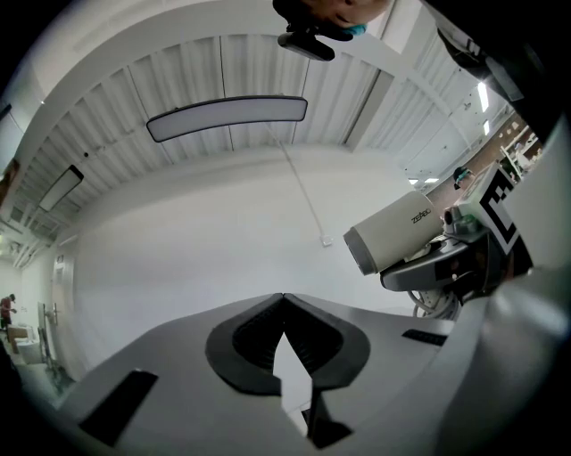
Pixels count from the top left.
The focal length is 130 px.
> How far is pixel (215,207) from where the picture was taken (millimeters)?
901
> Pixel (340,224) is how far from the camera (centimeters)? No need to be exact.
94
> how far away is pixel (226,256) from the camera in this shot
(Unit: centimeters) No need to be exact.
79
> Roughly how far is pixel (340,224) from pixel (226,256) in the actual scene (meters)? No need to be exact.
0.81
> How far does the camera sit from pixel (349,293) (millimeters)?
758
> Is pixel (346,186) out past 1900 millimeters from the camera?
no
